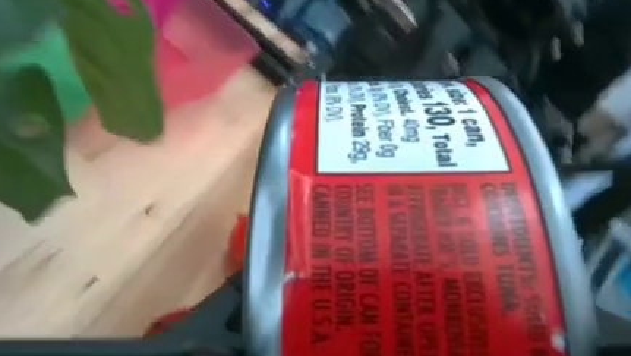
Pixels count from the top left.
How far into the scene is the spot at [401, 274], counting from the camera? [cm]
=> 6.5
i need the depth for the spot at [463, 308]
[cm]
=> 6.3
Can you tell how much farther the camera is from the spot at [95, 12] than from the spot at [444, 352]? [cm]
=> 7.3
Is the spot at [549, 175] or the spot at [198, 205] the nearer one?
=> spot at [549, 175]
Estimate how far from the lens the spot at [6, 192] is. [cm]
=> 11.2
